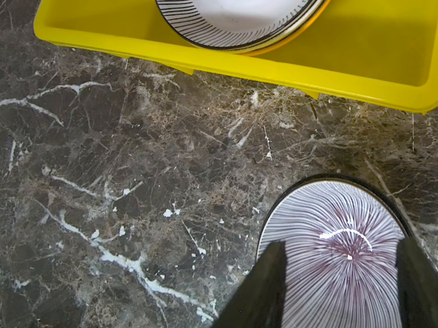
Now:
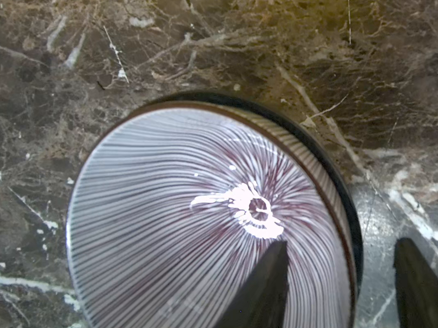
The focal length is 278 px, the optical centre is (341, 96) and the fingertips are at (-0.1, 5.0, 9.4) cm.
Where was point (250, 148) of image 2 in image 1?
[353, 210]
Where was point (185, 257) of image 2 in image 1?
[299, 282]
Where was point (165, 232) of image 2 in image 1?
[291, 261]
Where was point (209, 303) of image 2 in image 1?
[308, 325]
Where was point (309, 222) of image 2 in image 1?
[384, 266]
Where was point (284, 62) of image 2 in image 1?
[370, 158]
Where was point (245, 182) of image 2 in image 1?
[343, 233]
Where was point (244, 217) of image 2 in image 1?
[340, 258]
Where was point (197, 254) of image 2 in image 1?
[307, 281]
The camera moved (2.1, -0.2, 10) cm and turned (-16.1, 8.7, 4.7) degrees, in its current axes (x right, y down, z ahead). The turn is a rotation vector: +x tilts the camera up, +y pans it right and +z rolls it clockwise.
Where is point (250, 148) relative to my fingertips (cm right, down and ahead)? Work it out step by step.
Same point in image 1: (353, 210)
Lens distortion: small
Without the rotation = (353, 210) rotated by (16.1, -8.7, -4.7) degrees = (317, 127)
Parallax in x = 317 − 250 = 67 px
Pixels from centre = 317 − 341 = -24 px
Depth = (focal length × move right − pixels from centre × move ahead) ÷ parallax = (278 × 2.1 − (-24) × 10) ÷ 67 = (583.8 − (-240)) ÷ 67 = 823.8 ÷ 67 = 12.3 cm
Right of the camera = (x − centre x) × depth ÷ focal length = (250 − 341) × 12.3 ÷ 278 = -4.0 cm
Down from the camera = (y − centre y) × depth ÷ focal length = (148 − 96) × 12.3 ÷ 278 = 2.3 cm
Offset = (right, down, depth) − fingertips = (-4.0, 2.3, 12.3) − (-0.1, 5.0, 9.4) = (-3.9, -2.7, 2.9) cm
Between the fingers? no
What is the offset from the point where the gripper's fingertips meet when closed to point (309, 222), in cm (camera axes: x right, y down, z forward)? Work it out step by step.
Same point in image 1: (384, 266)
Lens distortion: small, but non-square pixels can throw off triangulation
Depth by eye ≈ 12.7 cm
Right of the camera ≈ -1.5 cm
Down from the camera ≈ 5.4 cm
Offset = (right, down, depth) − fingertips = (-1.5, 5.4, 12.7) − (-0.1, 5.0, 9.4) = (-1.4, 0.4, 3.3) cm
Between the fingers? no
